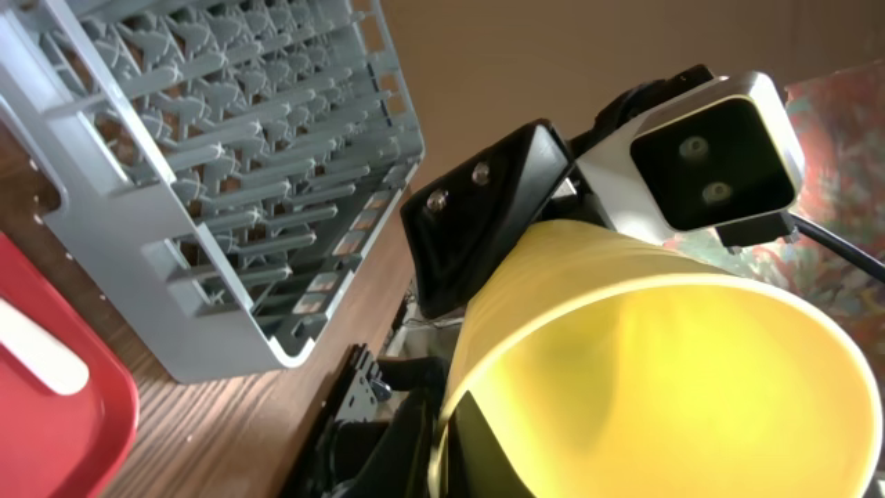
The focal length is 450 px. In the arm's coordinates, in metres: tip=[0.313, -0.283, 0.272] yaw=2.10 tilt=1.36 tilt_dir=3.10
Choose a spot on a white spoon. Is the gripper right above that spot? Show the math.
White spoon: pixel (44, 354)
Going straight down, the gripper lands: left of the image
Error right in the image ≈ 0.062 m
Error up in the image ≈ 0.054 m
Image right, in the arm's axes = (cos(yaw), sin(yaw)) = (cos(2.10), sin(2.10)) = (-0.505, 0.863)
Image up, in the arm's axes = (-sin(yaw), cos(yaw)) = (-0.863, -0.505)
Move = error right × image right + error up × image up = 0.062 × (-0.505, 0.863) + 0.054 × (-0.863, -0.505) = (-0.078, 0.026) m
Goal = tip + move = (0.313, -0.283) + (-0.078, 0.026) = (0.235, -0.257) m
Distance to move = √((-0.078)² + 0.026²) = 0.082 m
Lined up (within 0.02 m)? 0.082 ≥ 0.02, so no
